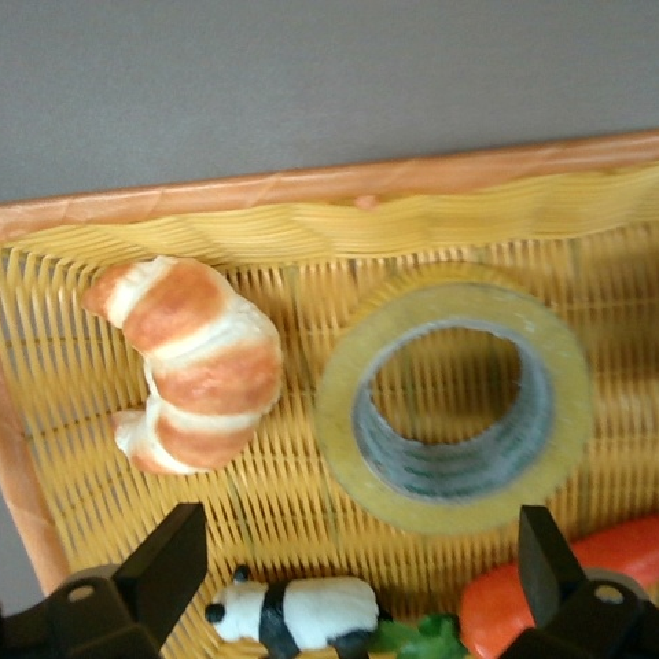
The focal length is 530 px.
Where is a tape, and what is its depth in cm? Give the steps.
Location: (468, 486)
Edges: (372, 514), (534, 298)
Apparent size = √((534 − 372)² + (514 − 298)²) = 270 px
Real size ≈ 11.4 cm
Distance = focal length × real size / apparent size = 530 × 11.4 / 270 = 22.4 cm
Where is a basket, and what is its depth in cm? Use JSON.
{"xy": [591, 223], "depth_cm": 22.9}
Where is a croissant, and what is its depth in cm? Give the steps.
Location: (209, 346)
Edges: (164, 257), (217, 468)
Apparent size = √((217 − 164)² + (468 − 257)²) = 218 px
Real size ≈ 9.3 cm
Distance = focal length × real size / apparent size = 530 × 9.3 / 218 = 22.6 cm
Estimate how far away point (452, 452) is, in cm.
26.3
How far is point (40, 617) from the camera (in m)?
0.101
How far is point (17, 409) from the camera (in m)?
0.214
